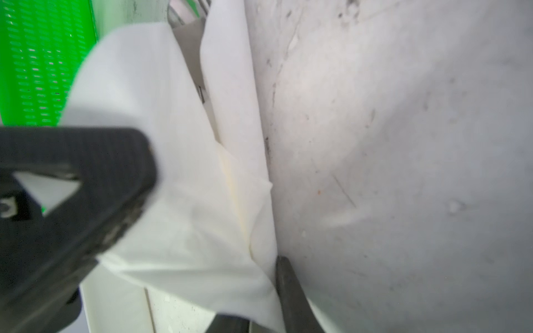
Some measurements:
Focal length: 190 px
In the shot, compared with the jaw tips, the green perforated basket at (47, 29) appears higher.
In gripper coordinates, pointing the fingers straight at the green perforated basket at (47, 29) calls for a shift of 27.4 cm to the left and 12.1 cm up.
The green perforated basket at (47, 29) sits 37.5 cm from the gripper's fingertips.
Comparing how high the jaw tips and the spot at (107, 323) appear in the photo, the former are higher.
